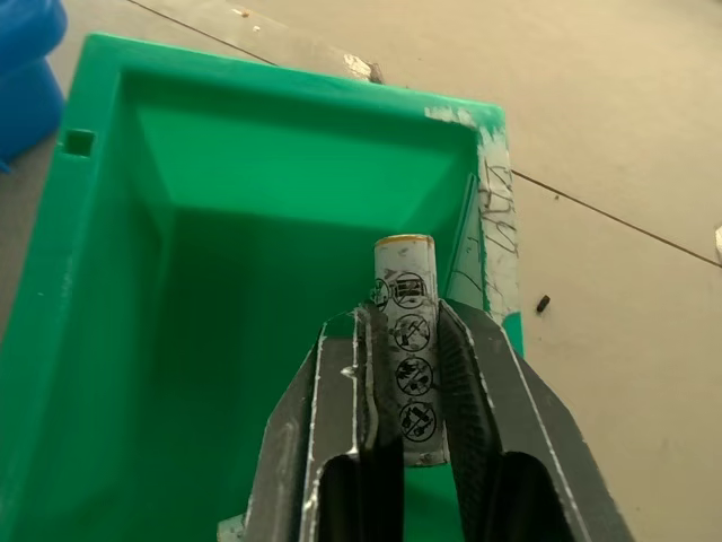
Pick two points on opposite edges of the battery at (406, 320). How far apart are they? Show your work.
True size ≈ 4.7 cm
Opposite edges: (402, 235), (414, 465)
Apparent size = √((414 - 402)² + (465 - 235)²) = 230 px
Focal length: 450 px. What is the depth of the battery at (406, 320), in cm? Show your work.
Distance from the camera = focal length · true size / apparent size = 450 · 4.7 / 230 = 9.2 cm
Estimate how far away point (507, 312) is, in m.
0.122
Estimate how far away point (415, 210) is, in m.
0.168
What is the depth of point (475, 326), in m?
0.079
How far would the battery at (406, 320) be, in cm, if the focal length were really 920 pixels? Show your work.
Distance from the camera = focal length · true size / apparent size = 920 · 4.7 / 230 = 18.8 cm
